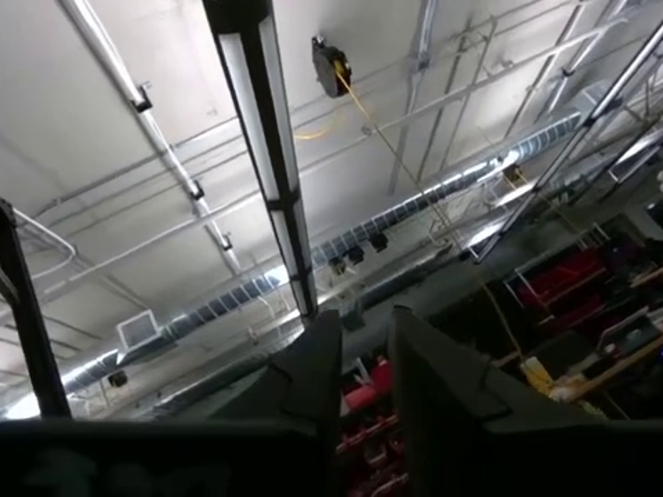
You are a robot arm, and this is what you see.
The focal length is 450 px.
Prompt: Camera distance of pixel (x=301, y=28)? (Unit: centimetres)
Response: About 232.2 centimetres from the camera.

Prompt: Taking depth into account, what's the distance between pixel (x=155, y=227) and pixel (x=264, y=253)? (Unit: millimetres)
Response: It comes to 1178 millimetres.

